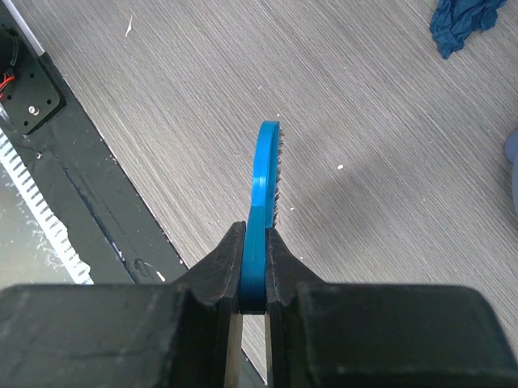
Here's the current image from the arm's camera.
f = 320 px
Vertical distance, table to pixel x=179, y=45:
0 millimeters
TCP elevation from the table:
169 millimeters
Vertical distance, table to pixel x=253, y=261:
207 millimeters
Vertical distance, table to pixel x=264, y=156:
155 millimeters
